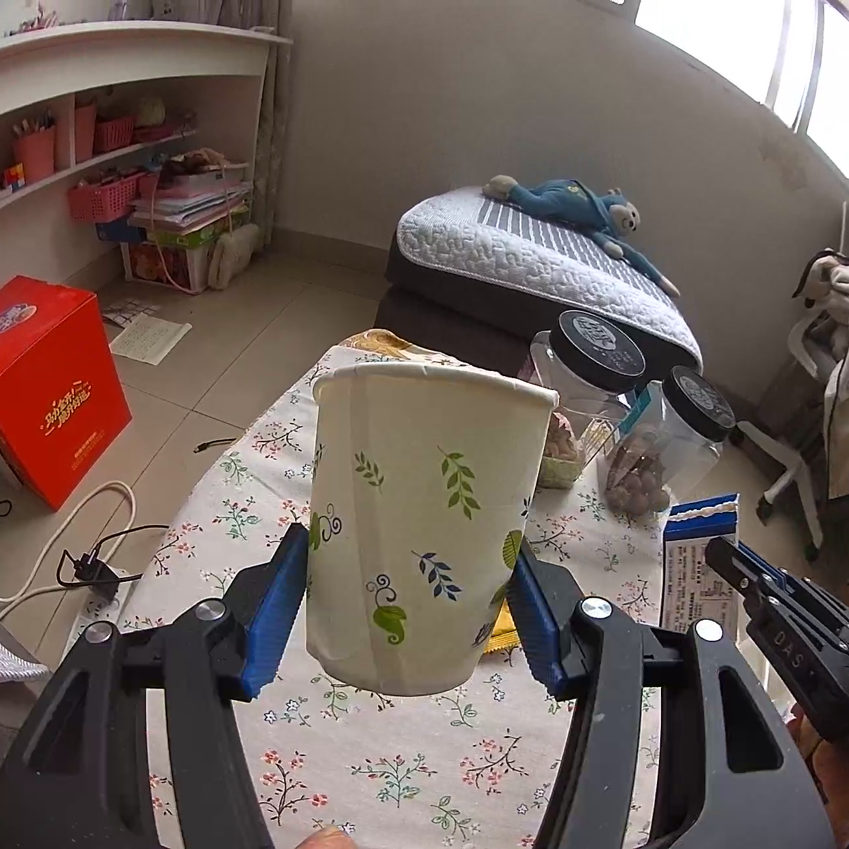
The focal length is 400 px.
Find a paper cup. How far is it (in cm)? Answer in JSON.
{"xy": [428, 458], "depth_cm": 8.5}
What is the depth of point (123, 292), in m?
0.941
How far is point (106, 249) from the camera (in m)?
0.900
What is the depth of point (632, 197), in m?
0.857
